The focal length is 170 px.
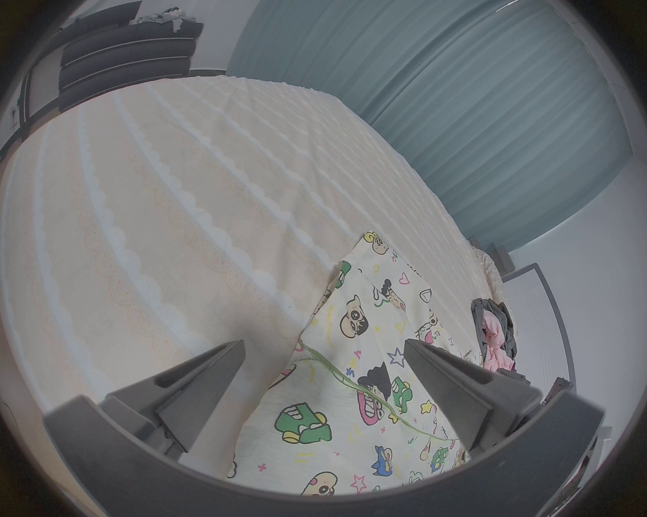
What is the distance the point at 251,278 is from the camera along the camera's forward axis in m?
0.152

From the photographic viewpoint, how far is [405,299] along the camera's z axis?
265 millimetres

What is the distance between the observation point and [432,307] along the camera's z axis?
315 millimetres

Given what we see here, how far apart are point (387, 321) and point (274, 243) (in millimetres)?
165

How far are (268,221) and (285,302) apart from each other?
9.2 cm

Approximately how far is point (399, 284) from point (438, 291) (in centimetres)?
18.6

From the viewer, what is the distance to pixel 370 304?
0.667 ft

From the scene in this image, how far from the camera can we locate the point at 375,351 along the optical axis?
0.181m

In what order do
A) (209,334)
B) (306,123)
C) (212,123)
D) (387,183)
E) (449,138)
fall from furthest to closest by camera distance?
(449,138) → (387,183) → (306,123) → (212,123) → (209,334)

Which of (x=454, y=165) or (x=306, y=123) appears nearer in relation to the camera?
(x=306, y=123)

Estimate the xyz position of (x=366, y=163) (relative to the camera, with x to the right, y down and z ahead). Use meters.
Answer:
(0.129, -0.280, 0.467)

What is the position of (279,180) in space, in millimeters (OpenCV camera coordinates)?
(-60, -111, 231)

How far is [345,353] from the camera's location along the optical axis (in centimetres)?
16.2

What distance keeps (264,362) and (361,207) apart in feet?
0.964

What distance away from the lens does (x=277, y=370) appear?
0.128m

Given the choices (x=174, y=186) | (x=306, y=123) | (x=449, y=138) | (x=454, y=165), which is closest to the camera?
(x=174, y=186)

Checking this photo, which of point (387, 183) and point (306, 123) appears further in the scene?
point (387, 183)

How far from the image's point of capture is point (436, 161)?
1.073 meters

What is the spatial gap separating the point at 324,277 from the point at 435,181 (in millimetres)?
1457

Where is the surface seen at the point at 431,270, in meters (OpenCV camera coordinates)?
(0.271, 0.031, 0.390)

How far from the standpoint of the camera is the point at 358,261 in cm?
24.1

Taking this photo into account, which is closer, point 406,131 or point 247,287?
point 247,287

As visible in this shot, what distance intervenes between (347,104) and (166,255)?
153.3cm
